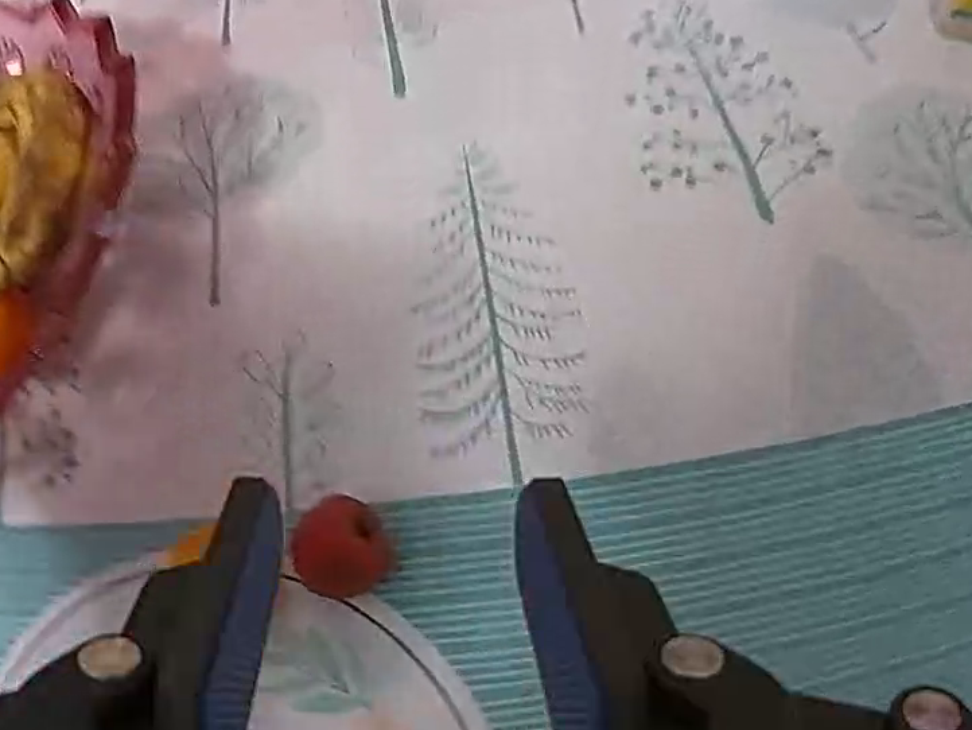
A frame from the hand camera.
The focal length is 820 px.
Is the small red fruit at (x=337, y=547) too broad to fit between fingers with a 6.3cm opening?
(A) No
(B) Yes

A

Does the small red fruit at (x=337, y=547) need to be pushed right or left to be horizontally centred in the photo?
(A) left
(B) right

B

